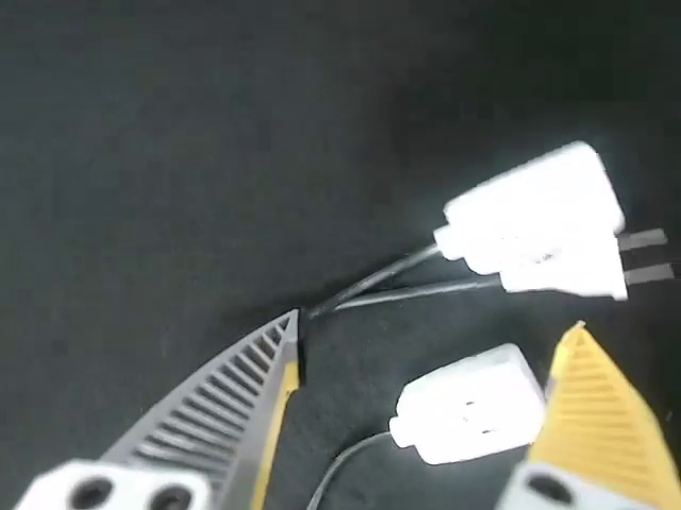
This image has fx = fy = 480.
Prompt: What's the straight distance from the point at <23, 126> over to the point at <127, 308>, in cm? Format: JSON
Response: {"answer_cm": 9.5}

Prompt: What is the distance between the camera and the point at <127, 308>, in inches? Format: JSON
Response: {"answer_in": 8.6}

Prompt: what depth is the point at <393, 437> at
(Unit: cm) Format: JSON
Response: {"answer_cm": 19.8}

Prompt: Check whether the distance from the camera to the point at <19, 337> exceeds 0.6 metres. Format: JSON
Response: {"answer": false}

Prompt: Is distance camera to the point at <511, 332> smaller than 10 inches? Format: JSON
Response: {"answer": true}

